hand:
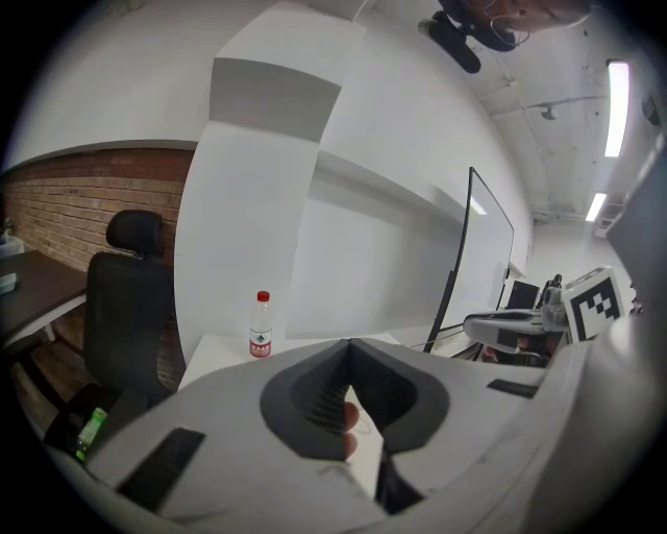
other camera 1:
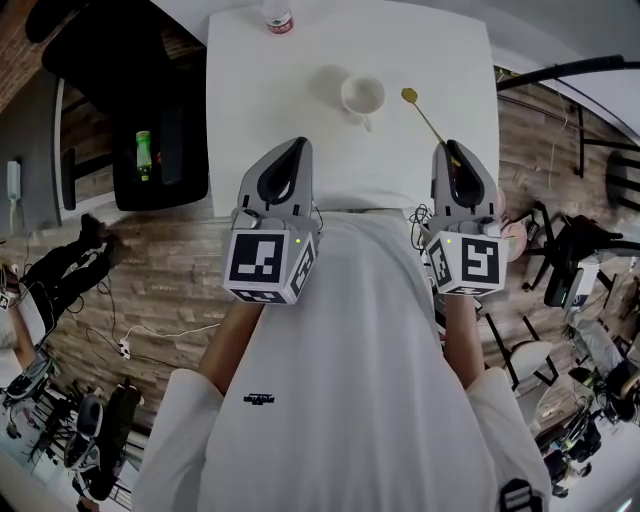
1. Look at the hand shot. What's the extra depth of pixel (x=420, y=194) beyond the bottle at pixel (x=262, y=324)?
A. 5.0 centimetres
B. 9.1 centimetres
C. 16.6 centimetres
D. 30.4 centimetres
D. 30.4 centimetres
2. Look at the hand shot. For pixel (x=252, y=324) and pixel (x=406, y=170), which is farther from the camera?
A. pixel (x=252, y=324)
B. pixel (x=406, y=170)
B. pixel (x=406, y=170)
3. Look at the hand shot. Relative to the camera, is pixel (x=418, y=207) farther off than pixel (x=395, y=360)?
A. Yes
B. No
A. Yes
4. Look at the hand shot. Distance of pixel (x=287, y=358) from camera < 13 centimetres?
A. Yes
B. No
A. Yes
